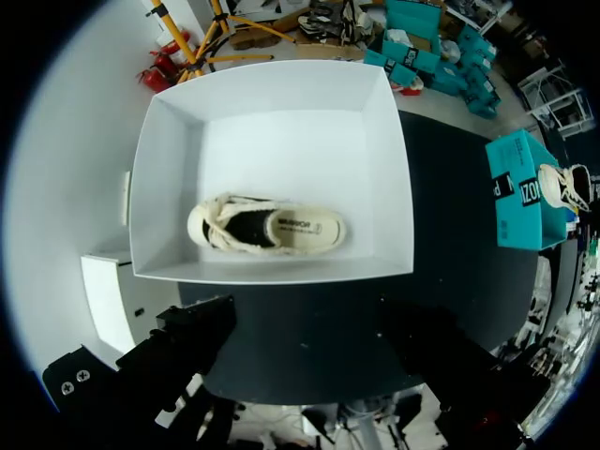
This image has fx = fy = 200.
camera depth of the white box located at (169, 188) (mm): 297
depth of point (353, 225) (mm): 341
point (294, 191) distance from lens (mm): 340
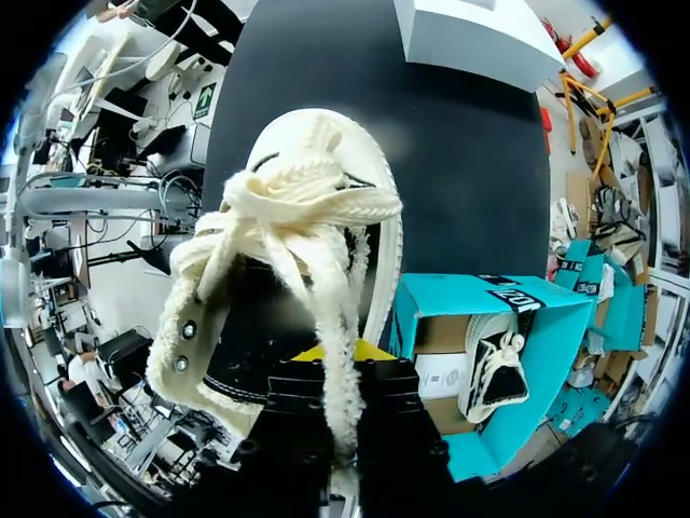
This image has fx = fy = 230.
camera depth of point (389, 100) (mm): 311
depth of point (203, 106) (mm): 1085
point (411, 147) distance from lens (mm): 321
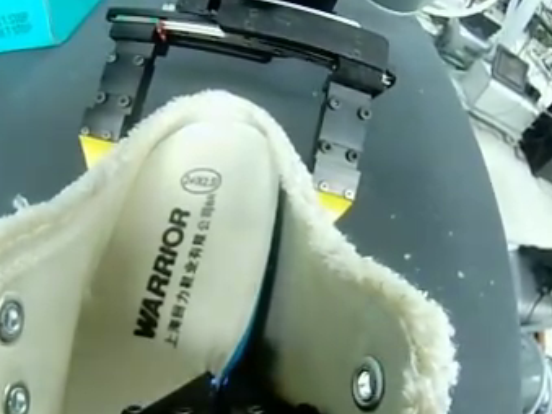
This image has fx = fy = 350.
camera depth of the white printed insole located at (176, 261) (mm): 121
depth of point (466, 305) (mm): 187
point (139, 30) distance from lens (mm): 143
